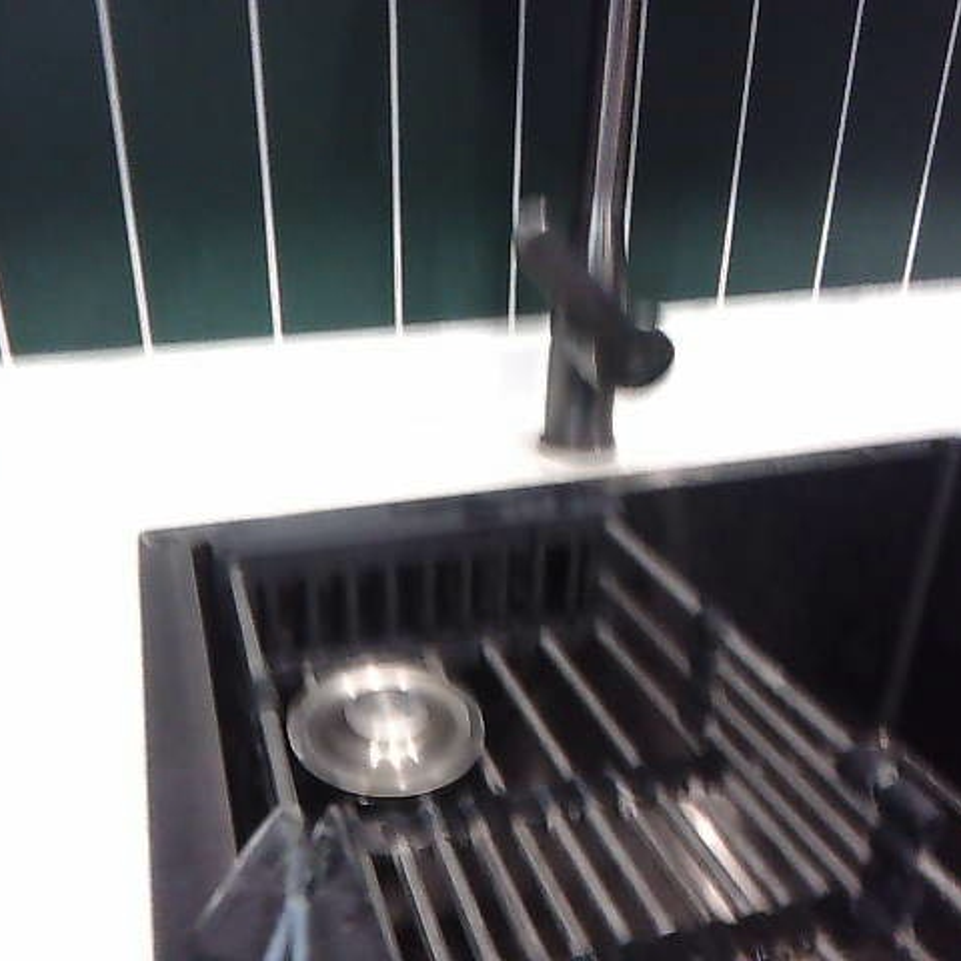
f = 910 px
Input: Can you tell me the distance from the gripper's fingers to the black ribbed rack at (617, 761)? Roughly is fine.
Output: about 352 mm
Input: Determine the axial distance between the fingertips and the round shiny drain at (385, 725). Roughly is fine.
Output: about 228 mm
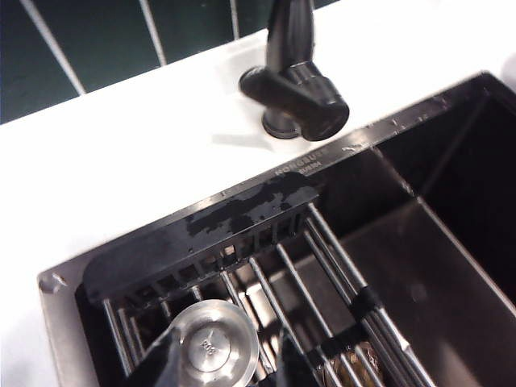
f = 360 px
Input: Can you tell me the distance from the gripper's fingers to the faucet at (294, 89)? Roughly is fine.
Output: about 187 mm
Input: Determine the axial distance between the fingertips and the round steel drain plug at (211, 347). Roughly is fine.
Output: about 149 mm
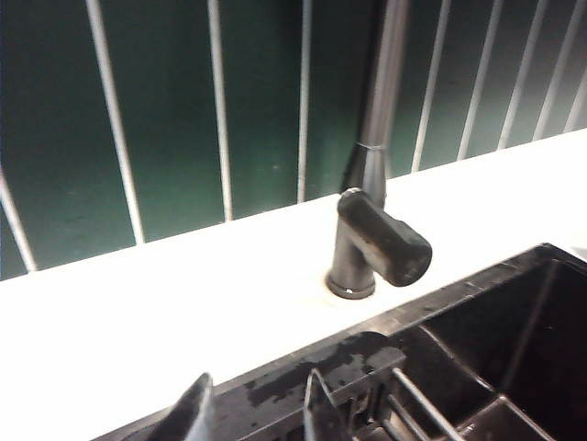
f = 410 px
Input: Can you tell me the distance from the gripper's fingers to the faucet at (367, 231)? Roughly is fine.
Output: about 186 mm
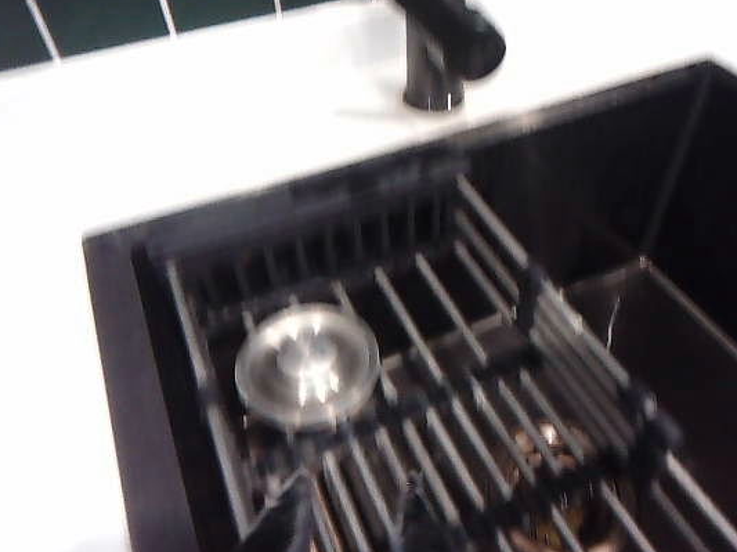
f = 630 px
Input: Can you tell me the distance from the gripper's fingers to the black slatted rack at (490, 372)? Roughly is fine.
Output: about 301 mm
